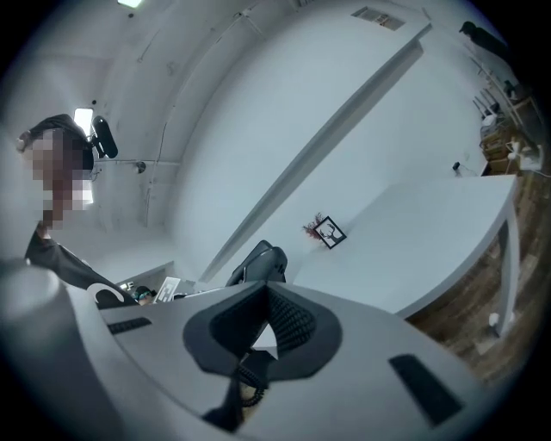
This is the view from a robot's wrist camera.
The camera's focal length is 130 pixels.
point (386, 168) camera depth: 79.1cm
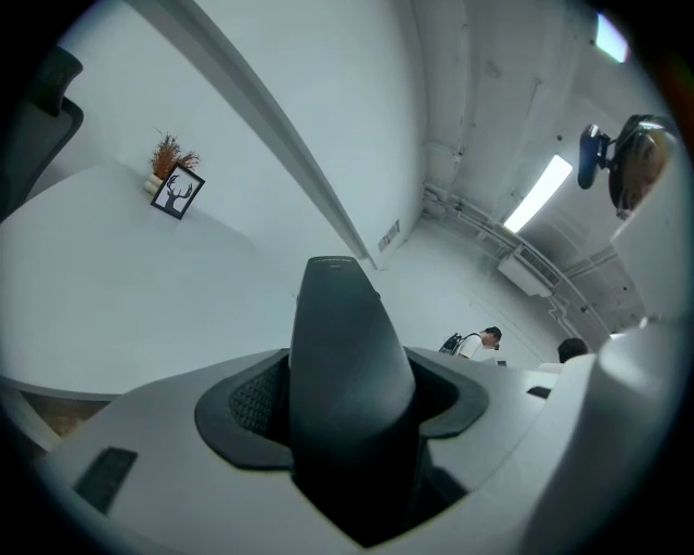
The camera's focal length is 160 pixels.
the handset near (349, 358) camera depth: 8.5cm
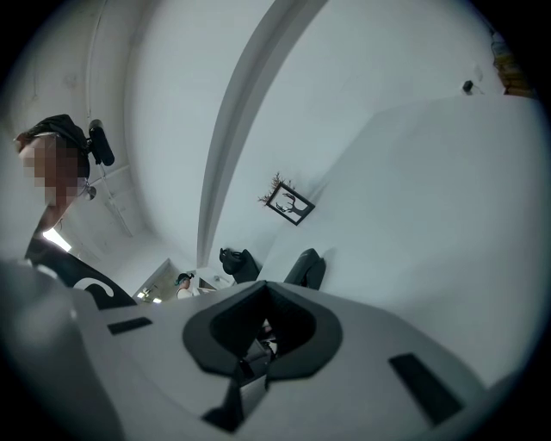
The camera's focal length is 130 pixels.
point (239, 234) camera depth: 132.9cm
